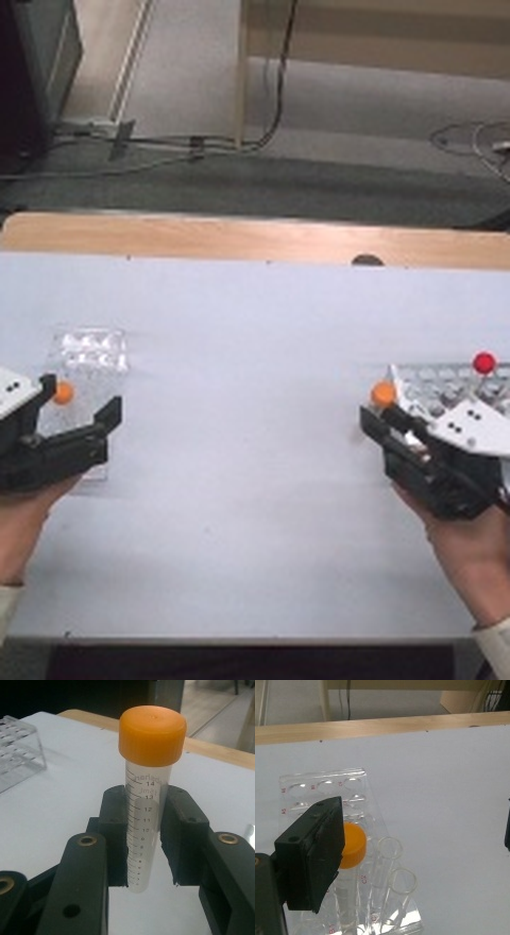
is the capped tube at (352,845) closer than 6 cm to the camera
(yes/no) no
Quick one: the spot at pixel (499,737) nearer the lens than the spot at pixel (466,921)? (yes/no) no
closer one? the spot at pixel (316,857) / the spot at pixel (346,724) the spot at pixel (316,857)
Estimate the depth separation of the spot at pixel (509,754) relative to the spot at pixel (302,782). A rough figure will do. about 19 cm
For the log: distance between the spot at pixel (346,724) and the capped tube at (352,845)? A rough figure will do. about 41 cm
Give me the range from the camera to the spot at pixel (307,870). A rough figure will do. about 7 cm
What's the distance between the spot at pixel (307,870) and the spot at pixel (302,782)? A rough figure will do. about 16 cm
